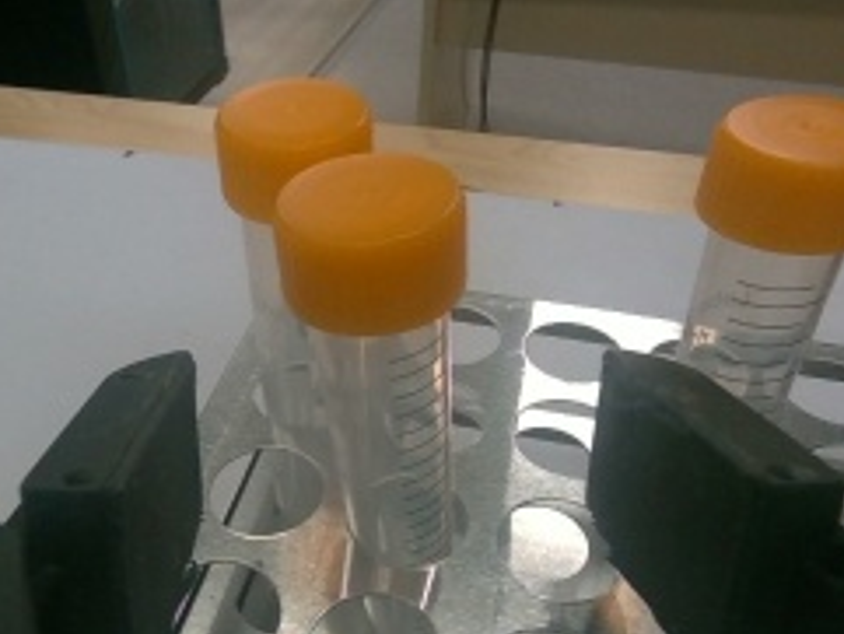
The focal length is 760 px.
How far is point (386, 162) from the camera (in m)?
0.084
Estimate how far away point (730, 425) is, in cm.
7.7
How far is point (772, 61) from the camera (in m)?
1.249
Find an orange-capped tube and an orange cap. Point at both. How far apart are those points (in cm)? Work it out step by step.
Orange-capped tube: at (372, 211), depth ~ 7.7 cm
Orange cap: at (803, 166), depth ~ 8.4 cm
Difference across the image ~ 4.9 cm
Depth difference = 8.4 - 7.7 = 0.7 cm
Distance = sqrt(difference across the image**2 + depth difference**2) = sqrt(4.9**2 + 0.7**2) = 4.9 cm
